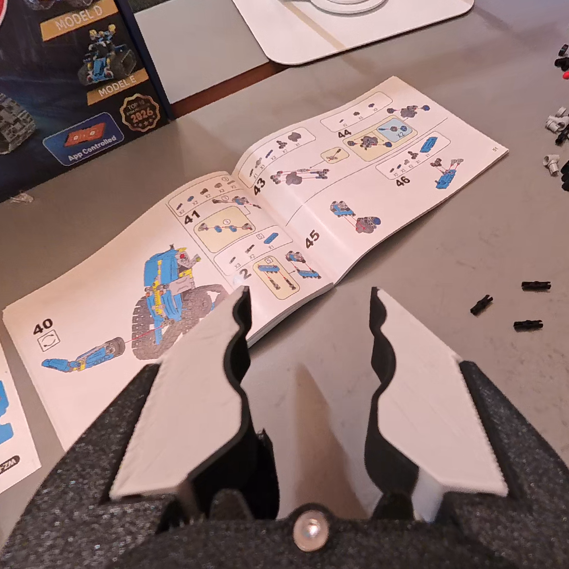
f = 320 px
Q1. Can you tell how far the surface at (388, 400) is from the camera?
A) 35.8 centimeters
B) 21.2 centimeters
C) 12.6 centimeters
D) 7.4 centimeters
A1. D

Q2. please estimate depth for the surface at (185, 44)
A) 36.6 centimeters
B) 70.2 centimeters
A2. A

Q3. How far is the surface at (291, 267) from me, looking through this camera?
A) 43.5 centimeters
B) 21.5 centimeters
A3. B

Q4. In this photo, does the surface at (204, 26) lie less than 22 centimeters from the point the shot was taken from?
A) No
B) Yes
A4. A

Q5. Please determine whether the surface at (1, 543) is closer to the camera than the surface at (36, 244).
A) No
B) Yes
A5. B

Q6. Give me the depth of the surface at (289, 240).
A) 35.2 centimeters
B) 15.2 centimeters
C) 53.7 centimeters
D) 23.1 centimeters
A6. D

Q7. how far apart the surface at (204, 26) and the surface at (36, 244)
A) 28.0 centimeters
B) 7.5 centimeters
C) 14.5 centimeters
D) 3.9 centimeters
A7. A

